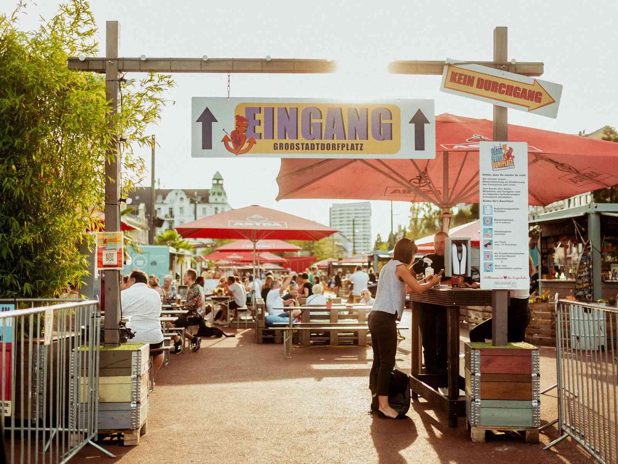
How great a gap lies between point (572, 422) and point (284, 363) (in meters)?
5.59

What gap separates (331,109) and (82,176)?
8.08 feet

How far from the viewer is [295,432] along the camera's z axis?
19.0 feet

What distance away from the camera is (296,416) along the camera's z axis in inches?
253

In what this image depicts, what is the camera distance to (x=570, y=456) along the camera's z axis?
5062 mm

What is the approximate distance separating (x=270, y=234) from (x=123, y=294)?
9690mm

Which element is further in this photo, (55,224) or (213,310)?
(213,310)

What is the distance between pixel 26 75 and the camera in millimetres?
5480

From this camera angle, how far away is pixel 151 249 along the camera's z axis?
24.2m

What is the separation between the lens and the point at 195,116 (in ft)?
20.0

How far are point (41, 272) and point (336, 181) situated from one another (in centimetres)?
533

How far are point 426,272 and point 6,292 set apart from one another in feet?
13.6

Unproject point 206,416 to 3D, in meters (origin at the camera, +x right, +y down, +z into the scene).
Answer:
(-1.05, 1.90, 6.45)

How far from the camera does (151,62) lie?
601 cm

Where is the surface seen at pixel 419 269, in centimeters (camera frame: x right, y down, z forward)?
(130, 44, 734)

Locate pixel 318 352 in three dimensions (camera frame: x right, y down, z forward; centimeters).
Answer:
(19, 227, 1181)

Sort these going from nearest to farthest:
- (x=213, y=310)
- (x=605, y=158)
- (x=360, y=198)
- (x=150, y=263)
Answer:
(x=605, y=158), (x=360, y=198), (x=213, y=310), (x=150, y=263)

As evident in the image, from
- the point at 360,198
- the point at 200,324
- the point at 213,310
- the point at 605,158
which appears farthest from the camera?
the point at 213,310

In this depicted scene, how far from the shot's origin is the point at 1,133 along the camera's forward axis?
5418 millimetres

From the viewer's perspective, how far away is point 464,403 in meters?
6.03

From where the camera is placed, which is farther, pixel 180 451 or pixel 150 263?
pixel 150 263

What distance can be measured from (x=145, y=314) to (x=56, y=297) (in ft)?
5.92

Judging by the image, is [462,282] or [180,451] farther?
[462,282]
